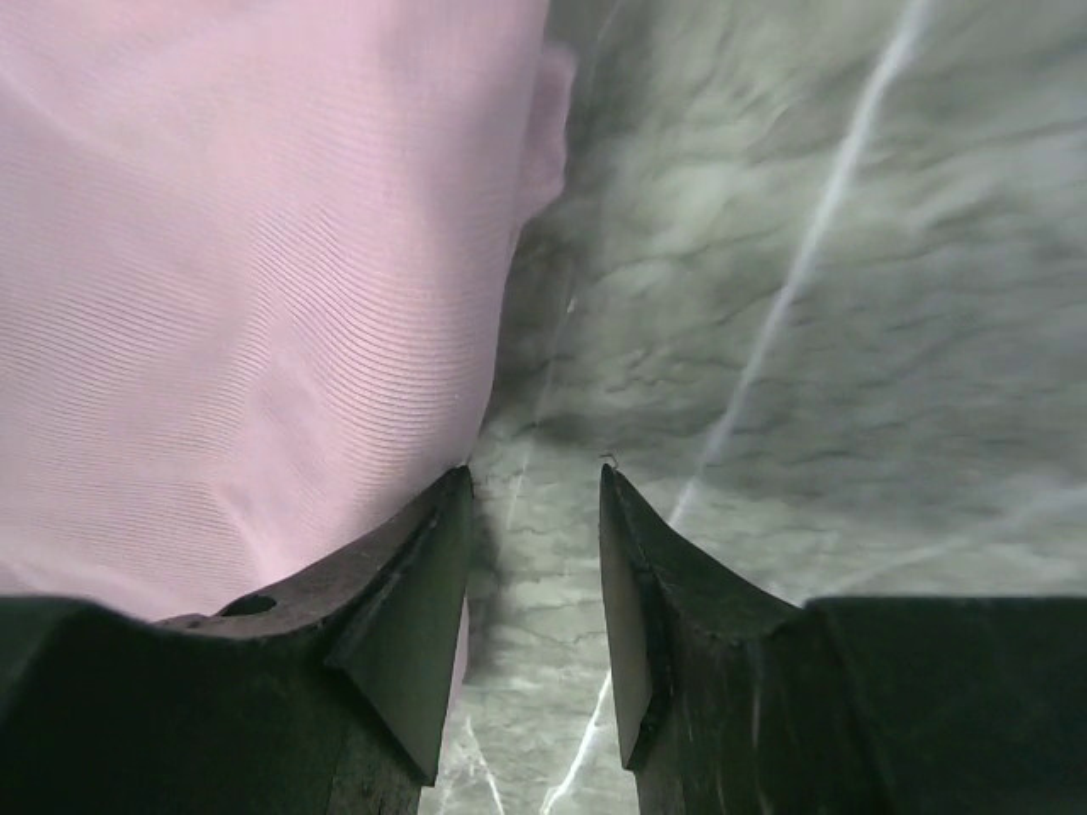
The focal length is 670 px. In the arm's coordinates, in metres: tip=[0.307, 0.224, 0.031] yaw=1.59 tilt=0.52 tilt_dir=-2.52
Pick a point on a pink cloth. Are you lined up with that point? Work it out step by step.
Pink cloth: pixel (269, 199)
Spot straight below the gripper: (555, 453)
Error right in the picture: about -0.058 m
Error up in the picture: about 0.060 m
Picture right, in the arm's axes = (cos(yaw), sin(yaw)) = (cos(1.59), sin(1.59)) = (-0.019, 1.000)
Picture up, in the arm's axes = (-sin(yaw), cos(yaw)) = (-1.000, -0.019)
Move = error right * picture right + error up * picture up = -0.058 * (-0.019, 1.000) + 0.060 * (-1.000, -0.019) = (-0.059, -0.059) m
Target = tip + move = (0.307, 0.224) + (-0.059, -0.059) = (0.248, 0.165) m
Length of the move = sqrt((-0.059)^2 + (-0.059)^2) = 0.083 m
Lined up (within 0.02 m)? 0.083 >= 0.02, so no
